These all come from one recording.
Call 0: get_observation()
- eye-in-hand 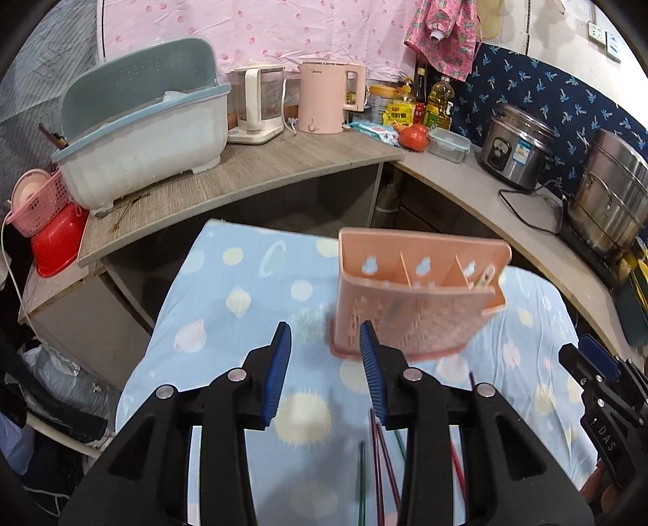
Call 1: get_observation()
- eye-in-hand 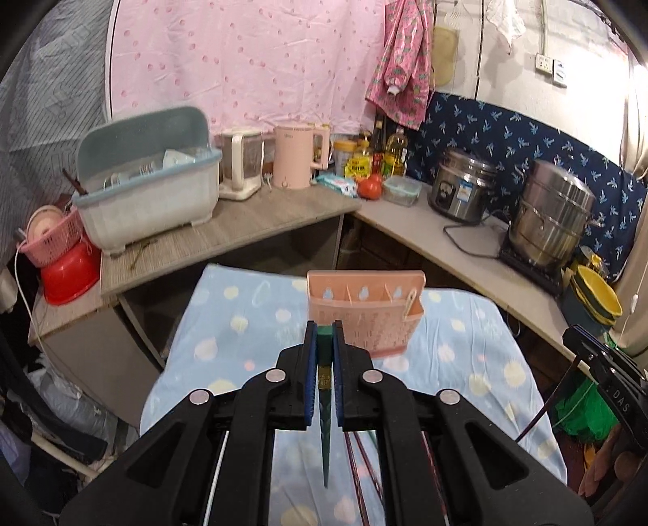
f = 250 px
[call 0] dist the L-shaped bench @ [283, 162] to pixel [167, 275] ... 0.530 meters.
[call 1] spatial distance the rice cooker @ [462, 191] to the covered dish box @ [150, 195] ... 0.976 meters.
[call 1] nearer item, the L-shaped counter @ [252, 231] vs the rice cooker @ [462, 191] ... The L-shaped counter.
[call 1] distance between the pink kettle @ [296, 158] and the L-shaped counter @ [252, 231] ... 0.350 meters.
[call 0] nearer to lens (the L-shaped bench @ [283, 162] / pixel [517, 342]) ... Pixel [517, 342].
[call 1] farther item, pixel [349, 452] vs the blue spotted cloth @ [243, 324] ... The blue spotted cloth @ [243, 324].
